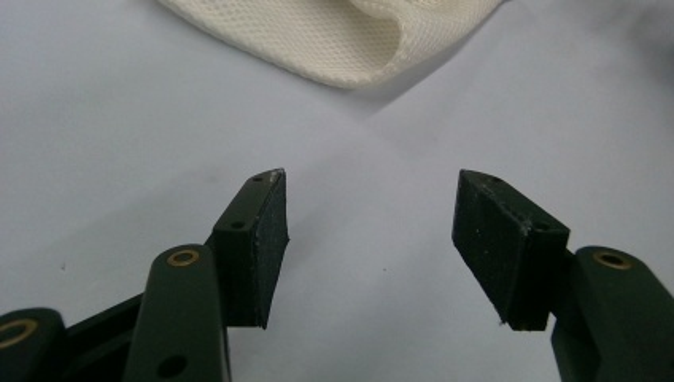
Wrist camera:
The distance from the camera to pixel 425,159 is 17.8 cm.
The depth of pixel 202,182 is 14.4 cm.
Pixel 264,338 is at a depth of 13.0 cm.
Pixel 186,137 and pixel 383,263 are 10.2 cm apart.
Seen from the camera, pixel 186,137 lies at a depth of 14.9 cm.
Along the camera's viewing axis, pixel 78,210 is 12.9 cm out.
In camera coordinates, pixel 278,330 has a depth of 13.2 cm.
